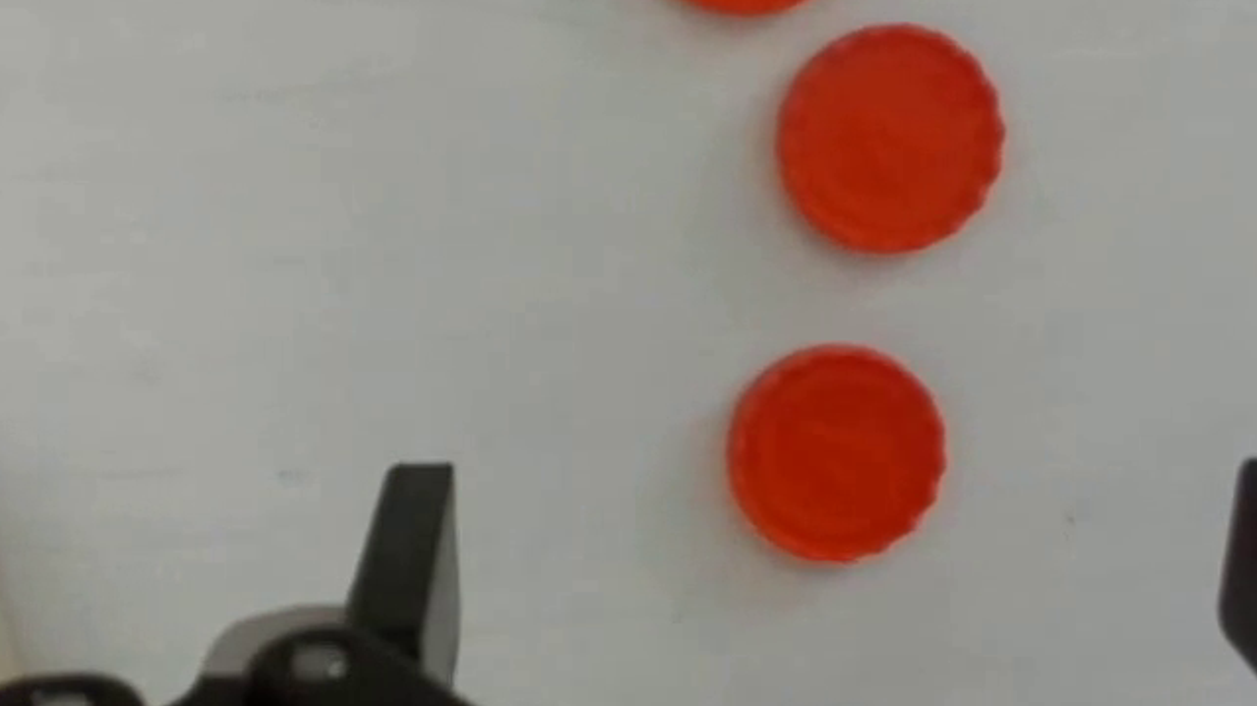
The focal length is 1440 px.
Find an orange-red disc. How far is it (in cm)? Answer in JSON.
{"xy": [892, 134], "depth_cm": 20.4}
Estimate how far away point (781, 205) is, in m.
0.207
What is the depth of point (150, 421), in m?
0.203
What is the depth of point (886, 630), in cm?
21.9
